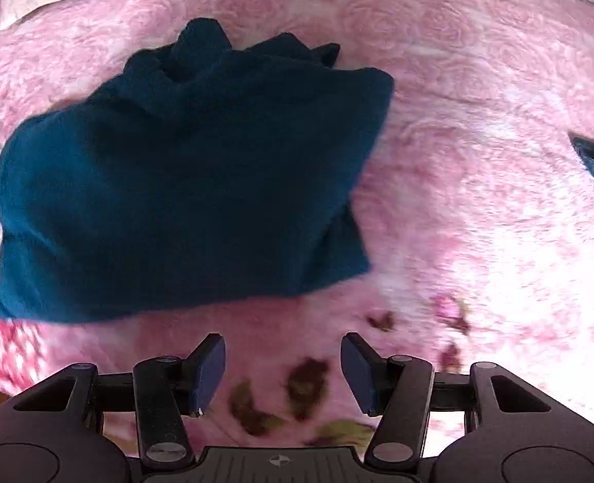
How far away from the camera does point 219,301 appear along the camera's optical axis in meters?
0.35

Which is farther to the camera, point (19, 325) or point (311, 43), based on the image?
point (311, 43)

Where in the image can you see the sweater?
(186, 187)

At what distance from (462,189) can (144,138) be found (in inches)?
14.53

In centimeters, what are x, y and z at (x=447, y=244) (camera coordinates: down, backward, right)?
(0.2, -39.6, 16.2)

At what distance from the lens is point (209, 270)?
1.130 ft

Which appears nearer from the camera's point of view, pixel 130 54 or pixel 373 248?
pixel 373 248

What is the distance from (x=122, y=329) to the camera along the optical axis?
0.37 meters

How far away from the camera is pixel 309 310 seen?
37.5cm

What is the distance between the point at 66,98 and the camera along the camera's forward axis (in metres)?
0.50

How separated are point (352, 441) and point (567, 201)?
0.39 metres

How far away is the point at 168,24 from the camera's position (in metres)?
0.54

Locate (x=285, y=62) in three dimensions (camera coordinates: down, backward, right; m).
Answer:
(-0.209, -0.419, -0.011)

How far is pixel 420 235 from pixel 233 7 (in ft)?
1.51

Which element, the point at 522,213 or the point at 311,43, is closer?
the point at 522,213

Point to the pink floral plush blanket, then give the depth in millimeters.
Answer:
(486, 149), 437 millimeters

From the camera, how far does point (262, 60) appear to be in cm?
41.8

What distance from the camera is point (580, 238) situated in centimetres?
39.3

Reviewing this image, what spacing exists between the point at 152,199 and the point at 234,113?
13.5 cm
